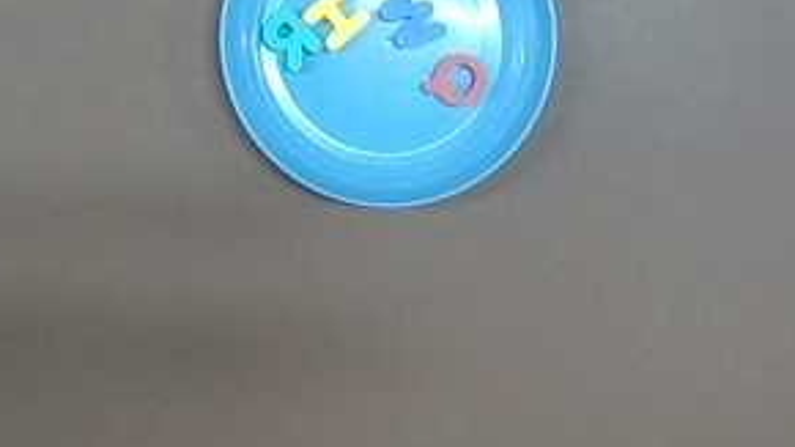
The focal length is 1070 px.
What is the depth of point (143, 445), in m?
0.662
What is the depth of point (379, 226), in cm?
65.4
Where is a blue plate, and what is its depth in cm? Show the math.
Location: (365, 154)
Edges: (217, 38), (557, 38)
Span in the image = 557 - 217 = 340 px
Physical span: about 20.0 cm
Depth = focal length * physical span / span in the image = 1070 * 20.0 / 340 = 62.9 cm
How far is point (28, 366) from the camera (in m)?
0.656
